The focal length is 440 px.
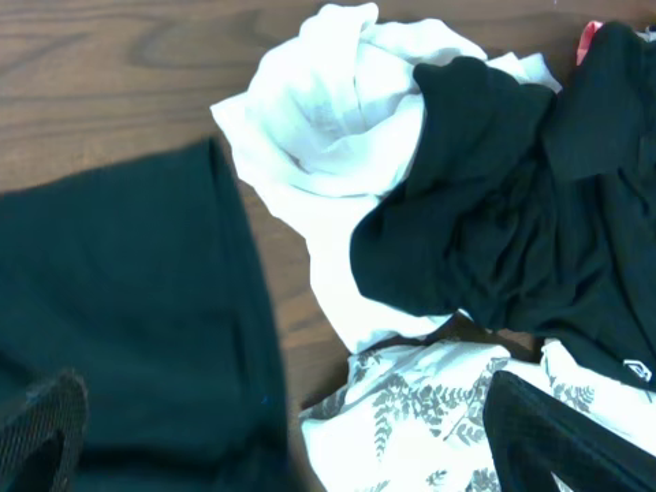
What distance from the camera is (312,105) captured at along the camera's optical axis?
1.005ft

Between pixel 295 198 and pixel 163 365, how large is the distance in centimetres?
15.2

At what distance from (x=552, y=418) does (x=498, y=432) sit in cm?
2.0

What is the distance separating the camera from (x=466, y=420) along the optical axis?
0.293 meters

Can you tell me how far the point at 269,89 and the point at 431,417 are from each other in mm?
241

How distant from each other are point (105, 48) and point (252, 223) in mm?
195

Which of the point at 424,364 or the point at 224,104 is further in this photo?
the point at 224,104

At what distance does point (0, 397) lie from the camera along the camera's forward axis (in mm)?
288

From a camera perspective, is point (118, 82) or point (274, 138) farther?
point (118, 82)

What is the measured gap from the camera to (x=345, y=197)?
0.299 meters

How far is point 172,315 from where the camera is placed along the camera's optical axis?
31.6cm

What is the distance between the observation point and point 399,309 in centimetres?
31.7

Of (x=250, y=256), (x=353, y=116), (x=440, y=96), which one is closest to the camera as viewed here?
(x=440, y=96)

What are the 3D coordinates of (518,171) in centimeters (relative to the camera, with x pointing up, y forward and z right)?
(5.1, 31.3, 12.8)

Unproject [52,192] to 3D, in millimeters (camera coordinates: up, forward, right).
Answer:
(42, 321, -212)

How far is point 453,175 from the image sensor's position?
0.971 ft

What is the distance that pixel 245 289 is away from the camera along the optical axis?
0.328m
